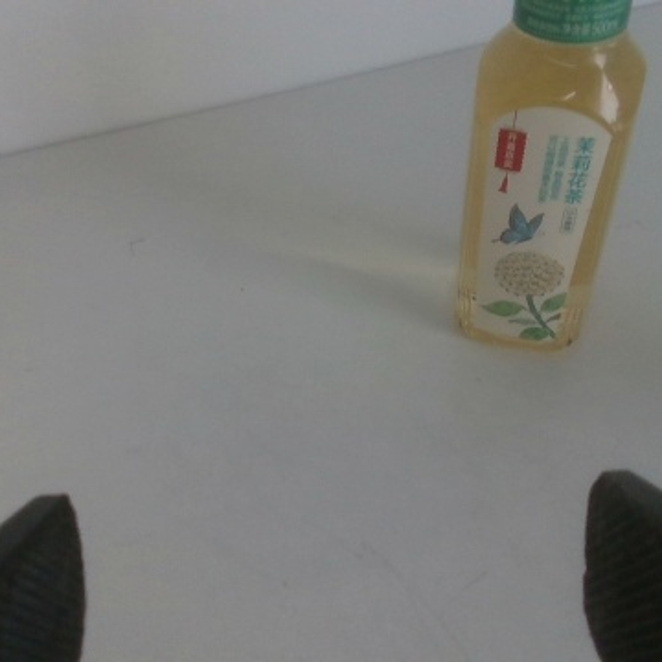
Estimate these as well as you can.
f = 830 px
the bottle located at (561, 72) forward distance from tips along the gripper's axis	20.0 cm.
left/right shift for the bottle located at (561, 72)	Right: 8.1 cm.
